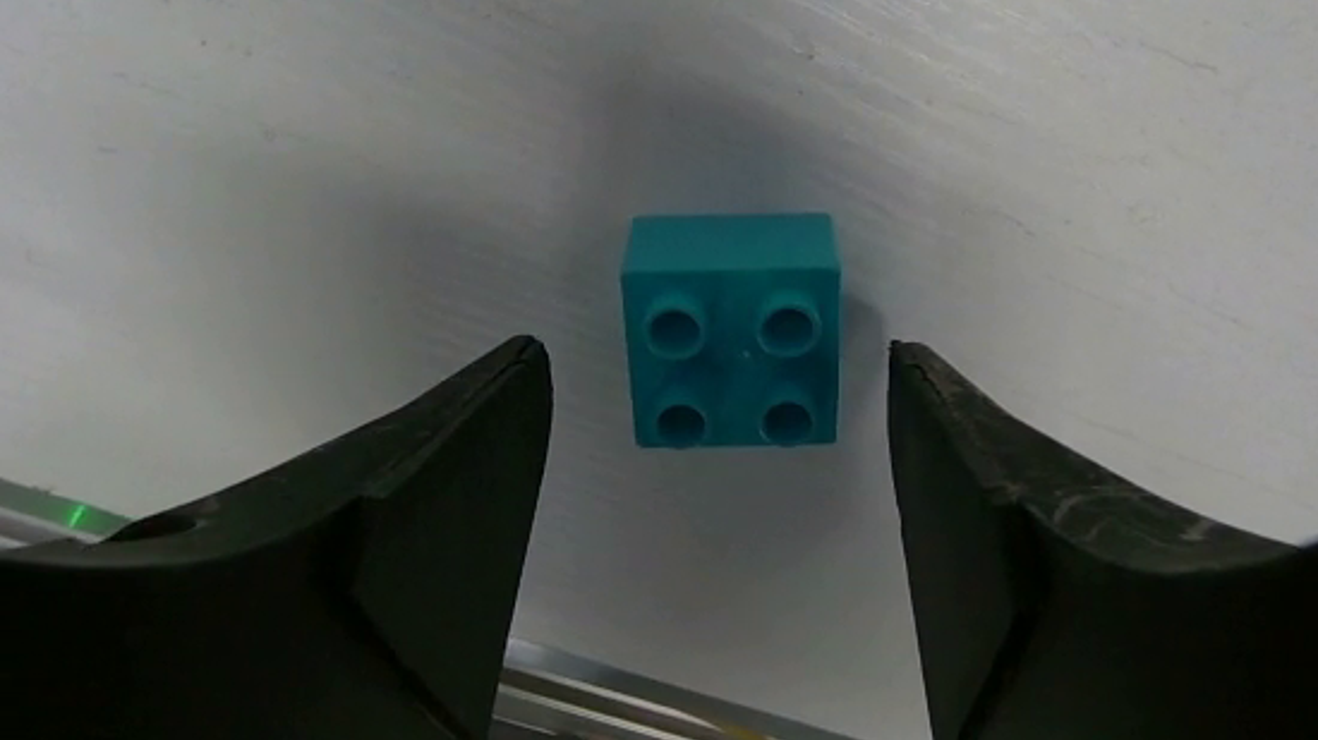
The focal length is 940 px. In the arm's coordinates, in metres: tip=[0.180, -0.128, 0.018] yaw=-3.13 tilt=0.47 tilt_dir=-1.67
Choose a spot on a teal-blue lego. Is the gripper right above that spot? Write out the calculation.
Teal-blue lego: pixel (732, 295)
Spot straight below the gripper: (715, 361)
Gap right in the picture ≈ 0.002 m
Gap up in the picture ≈ 0.016 m
Picture right, in the arm's axes = (cos(yaw), sin(yaw)) = (cos(-3.13), sin(-3.13)) = (-1.000, -0.012)
Picture up, in the arm's axes = (-sin(yaw), cos(yaw)) = (0.012, -1.000)
Move = gap right · picture right + gap up · picture up = 0.002 · (-1.000, -0.012) + 0.016 · (0.012, -1.000) = (-0.002, -0.016) m
Goal = tip + move = (0.180, -0.128) + (-0.002, -0.016) = (0.178, -0.144) m
Distance to move = √((-0.002)² + (-0.016)²) = 0.016 m
Lined up (within 0.02 m)? 0.016 < 0.02, so yes
